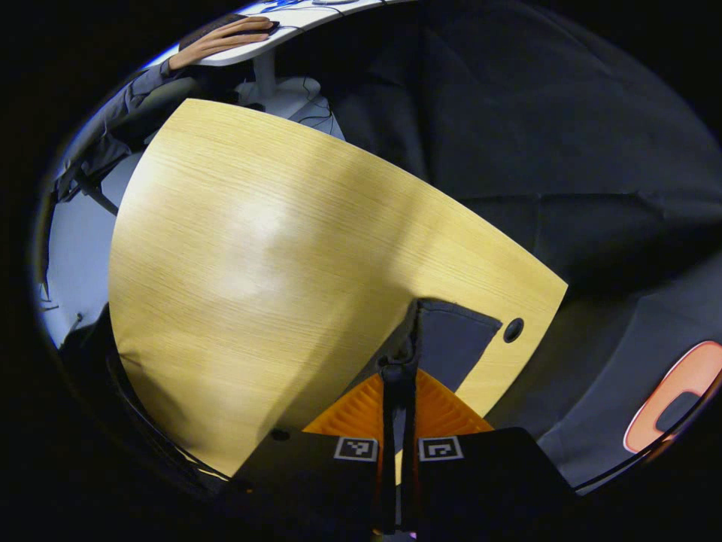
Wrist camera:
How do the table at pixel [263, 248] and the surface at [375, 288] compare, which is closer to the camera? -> table at pixel [263, 248]
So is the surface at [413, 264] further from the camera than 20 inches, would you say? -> no
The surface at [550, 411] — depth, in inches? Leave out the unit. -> 12.5
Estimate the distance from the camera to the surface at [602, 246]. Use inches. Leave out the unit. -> 14.0
